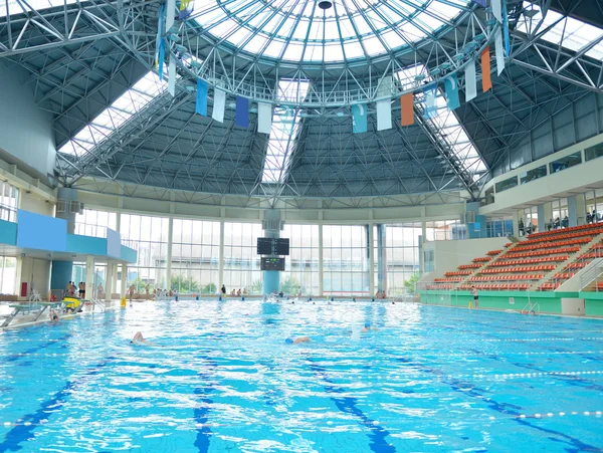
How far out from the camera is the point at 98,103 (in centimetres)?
3162

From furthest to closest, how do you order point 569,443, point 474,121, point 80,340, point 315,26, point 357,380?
point 474,121, point 315,26, point 80,340, point 357,380, point 569,443

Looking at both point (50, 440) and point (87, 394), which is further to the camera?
point (87, 394)

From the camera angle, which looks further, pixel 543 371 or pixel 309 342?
pixel 309 342

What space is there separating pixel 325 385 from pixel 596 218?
29511 mm

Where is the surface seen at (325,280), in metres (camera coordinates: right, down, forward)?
(2.47, 5.68, 51.03)

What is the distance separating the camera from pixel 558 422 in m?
5.30

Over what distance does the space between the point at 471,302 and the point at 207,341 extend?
70.1 ft

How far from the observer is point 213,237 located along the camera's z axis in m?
49.1

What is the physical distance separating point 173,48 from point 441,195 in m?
30.5

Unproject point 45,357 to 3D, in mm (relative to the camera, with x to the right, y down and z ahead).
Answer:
(-5172, 2642, 9859)

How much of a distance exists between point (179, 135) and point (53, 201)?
1047 cm

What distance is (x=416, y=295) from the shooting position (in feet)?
139

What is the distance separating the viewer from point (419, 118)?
3488 centimetres

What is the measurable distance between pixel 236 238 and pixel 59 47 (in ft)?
90.0

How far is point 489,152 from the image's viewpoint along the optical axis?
38.5 metres

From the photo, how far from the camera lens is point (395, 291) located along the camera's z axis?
48938mm

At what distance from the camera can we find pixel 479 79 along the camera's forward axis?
95.0ft

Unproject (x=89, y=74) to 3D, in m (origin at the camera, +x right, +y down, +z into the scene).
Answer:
(-12.69, -9.10, 29.25)

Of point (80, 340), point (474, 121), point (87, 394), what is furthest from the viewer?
point (474, 121)

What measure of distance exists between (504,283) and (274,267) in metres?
20.8

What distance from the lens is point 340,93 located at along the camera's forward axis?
34.2 metres

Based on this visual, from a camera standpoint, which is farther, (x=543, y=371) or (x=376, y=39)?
(x=376, y=39)
